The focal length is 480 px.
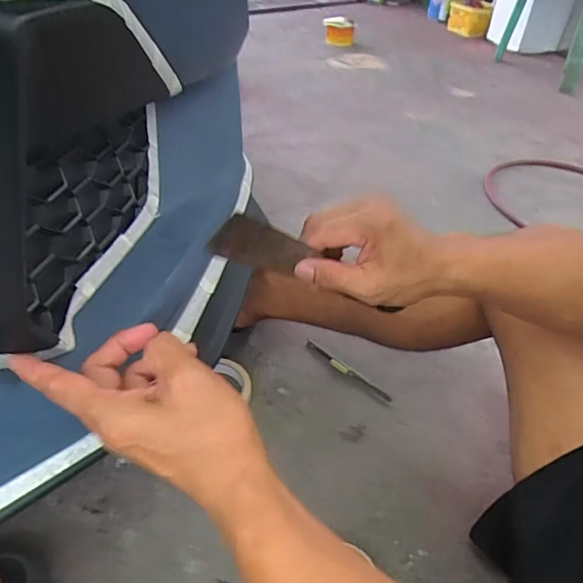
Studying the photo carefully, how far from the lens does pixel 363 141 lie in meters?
1.277

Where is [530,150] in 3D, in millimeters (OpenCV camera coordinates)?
(677, -400, 1351)

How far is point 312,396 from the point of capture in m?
0.651

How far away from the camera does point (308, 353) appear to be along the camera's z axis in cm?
70.5

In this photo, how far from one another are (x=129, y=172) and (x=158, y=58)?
142mm

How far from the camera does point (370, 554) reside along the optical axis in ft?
1.638

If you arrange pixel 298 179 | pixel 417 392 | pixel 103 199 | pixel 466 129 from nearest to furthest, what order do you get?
1. pixel 103 199
2. pixel 417 392
3. pixel 298 179
4. pixel 466 129

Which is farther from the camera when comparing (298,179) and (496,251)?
(298,179)

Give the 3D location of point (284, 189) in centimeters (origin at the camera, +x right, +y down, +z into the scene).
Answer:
(-1.7, -24.4, 113.8)

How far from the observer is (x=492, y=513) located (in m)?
0.481

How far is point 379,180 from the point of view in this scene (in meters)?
1.176

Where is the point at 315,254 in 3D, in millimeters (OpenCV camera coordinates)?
(19, -29, 376)

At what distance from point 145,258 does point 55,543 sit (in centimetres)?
31.1

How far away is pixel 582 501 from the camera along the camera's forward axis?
0.385 m

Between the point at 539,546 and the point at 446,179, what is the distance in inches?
38.32

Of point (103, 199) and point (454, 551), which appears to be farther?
point (454, 551)

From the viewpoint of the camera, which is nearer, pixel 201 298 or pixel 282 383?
pixel 201 298

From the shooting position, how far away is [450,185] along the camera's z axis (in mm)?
1195

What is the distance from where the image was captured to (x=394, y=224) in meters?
0.362

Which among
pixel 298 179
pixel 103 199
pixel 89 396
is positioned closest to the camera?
pixel 89 396

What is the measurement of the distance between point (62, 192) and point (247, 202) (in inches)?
13.23

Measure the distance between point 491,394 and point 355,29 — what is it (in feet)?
7.439

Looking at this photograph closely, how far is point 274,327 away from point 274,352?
0.140ft
